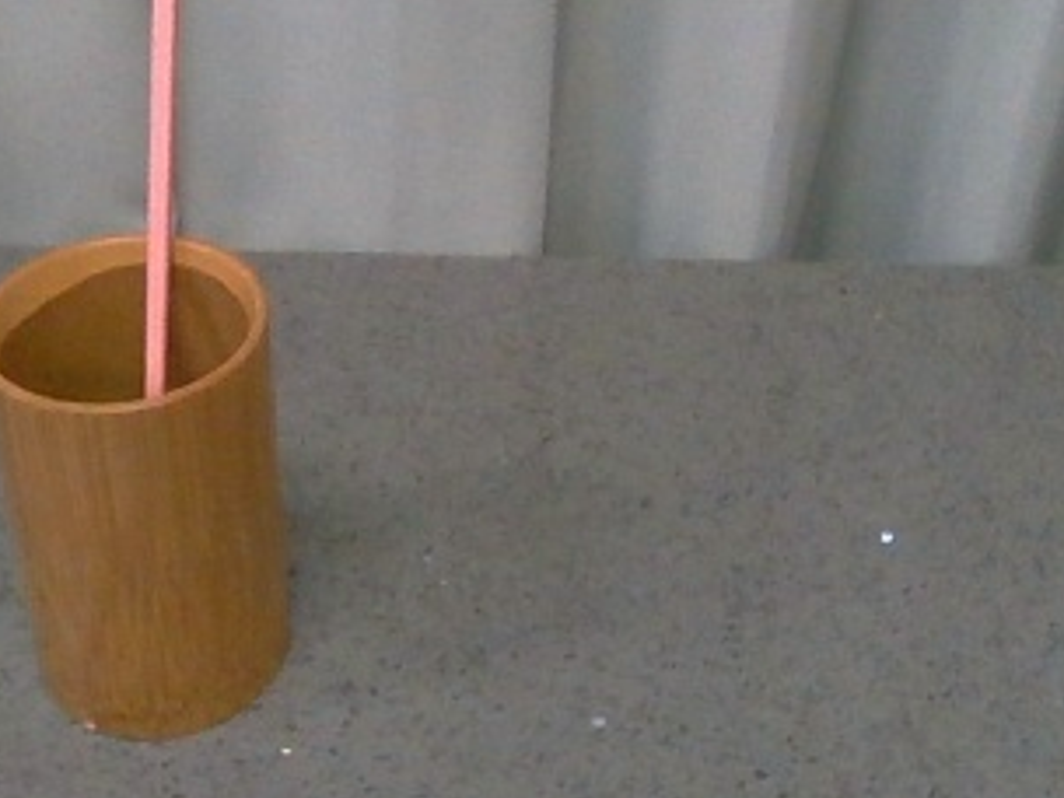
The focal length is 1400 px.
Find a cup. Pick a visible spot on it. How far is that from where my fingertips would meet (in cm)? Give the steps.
Where the fingertips would meet: at (477, 522), depth ≈ 10.0 cm
Cup: at (145, 505), depth ≈ 36.8 cm
Ahead = object depth − fingertip depth = 36.8 − 10.0 = 26.8 cm
Right of the fingertips ≈ -6.7 cm
Down from the fingertips ≈ 5.6 cm
Straight-line distance = √(ahead² + right² + down²) = √(26.8² + (-6.7)² + 5.6²) = 28.2 cm
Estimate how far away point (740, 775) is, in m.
0.410
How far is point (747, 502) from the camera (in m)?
0.509
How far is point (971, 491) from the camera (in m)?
0.513
